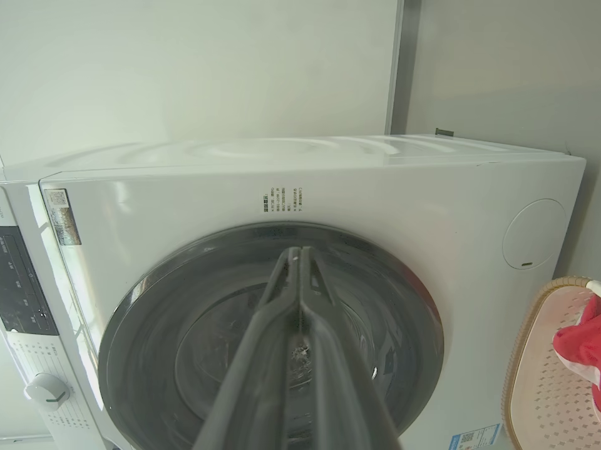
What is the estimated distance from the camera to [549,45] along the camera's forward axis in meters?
0.481

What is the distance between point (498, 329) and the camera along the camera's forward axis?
18.25 inches

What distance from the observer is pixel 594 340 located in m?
0.332

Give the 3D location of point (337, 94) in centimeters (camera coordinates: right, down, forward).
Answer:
(10.9, -37.7, 92.0)

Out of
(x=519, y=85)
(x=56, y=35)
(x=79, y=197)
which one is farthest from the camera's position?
(x=56, y=35)

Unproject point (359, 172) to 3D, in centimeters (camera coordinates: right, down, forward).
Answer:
(6.9, -6.2, 36.5)

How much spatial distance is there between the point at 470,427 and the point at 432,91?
2.685ft

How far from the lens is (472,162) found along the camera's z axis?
0.382m

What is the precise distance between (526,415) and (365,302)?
278 millimetres

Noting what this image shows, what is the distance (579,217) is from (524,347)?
215mm

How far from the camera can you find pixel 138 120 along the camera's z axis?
0.871 m

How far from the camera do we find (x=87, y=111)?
2.781ft

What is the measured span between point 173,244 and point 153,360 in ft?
0.571

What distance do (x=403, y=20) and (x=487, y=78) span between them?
402 millimetres

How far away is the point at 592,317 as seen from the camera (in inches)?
13.24

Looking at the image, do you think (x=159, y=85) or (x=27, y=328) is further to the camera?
(x=159, y=85)

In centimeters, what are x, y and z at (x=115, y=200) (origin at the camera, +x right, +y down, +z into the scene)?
(-20.1, -2.6, 34.5)

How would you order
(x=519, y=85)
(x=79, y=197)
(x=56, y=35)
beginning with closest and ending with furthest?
(x=79, y=197), (x=519, y=85), (x=56, y=35)

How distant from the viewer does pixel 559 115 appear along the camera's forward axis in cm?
46.5

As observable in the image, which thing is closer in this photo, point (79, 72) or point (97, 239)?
point (97, 239)

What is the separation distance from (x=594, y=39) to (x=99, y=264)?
70.7cm

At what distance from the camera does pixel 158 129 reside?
88.5 cm

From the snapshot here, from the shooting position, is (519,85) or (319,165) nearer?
(319,165)
